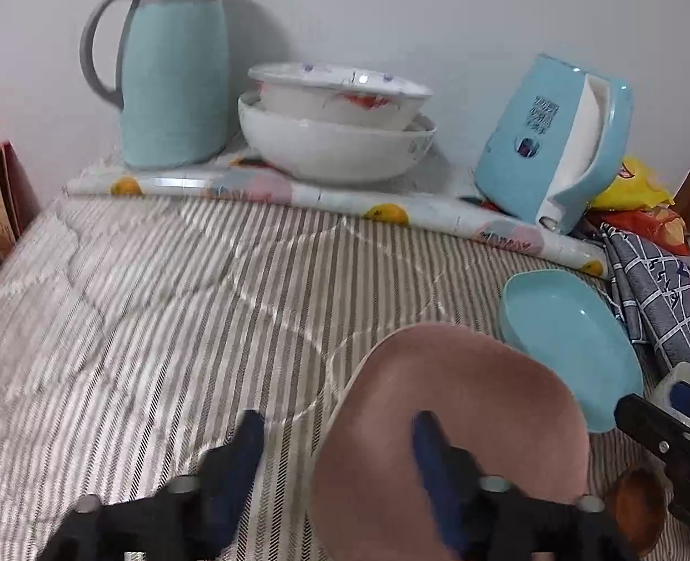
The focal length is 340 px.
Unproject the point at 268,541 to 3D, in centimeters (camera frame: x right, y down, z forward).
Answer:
(-3.7, 12.4, 12.6)

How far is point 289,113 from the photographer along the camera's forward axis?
264mm

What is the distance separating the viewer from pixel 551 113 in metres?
0.28

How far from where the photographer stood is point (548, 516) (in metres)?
0.06

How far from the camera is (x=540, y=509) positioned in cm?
6.1

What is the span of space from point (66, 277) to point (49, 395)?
0.10m

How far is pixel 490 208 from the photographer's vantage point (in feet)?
1.21

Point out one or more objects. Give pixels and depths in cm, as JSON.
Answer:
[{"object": "fruit-patterned cloth", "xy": [289, 195], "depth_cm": 28.3}, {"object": "striped quilted table", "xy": [133, 334], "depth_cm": 19.0}, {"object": "pink plate", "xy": [455, 418], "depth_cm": 17.0}, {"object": "pale blue thermos jug", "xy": [172, 62], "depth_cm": 24.4}]

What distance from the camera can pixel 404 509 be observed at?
128mm

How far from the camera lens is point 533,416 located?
0.17 metres

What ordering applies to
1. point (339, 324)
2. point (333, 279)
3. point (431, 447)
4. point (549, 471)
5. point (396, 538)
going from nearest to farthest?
point (431, 447) < point (396, 538) < point (549, 471) < point (339, 324) < point (333, 279)

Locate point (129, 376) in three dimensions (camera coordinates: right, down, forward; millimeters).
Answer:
(-130, 53, 171)

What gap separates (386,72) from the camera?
14.80 inches

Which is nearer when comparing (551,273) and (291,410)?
(291,410)

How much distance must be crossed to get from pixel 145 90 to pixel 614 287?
0.53 m

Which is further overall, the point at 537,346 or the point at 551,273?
the point at 551,273

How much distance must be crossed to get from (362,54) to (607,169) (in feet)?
0.99

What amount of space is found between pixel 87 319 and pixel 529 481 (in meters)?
0.30
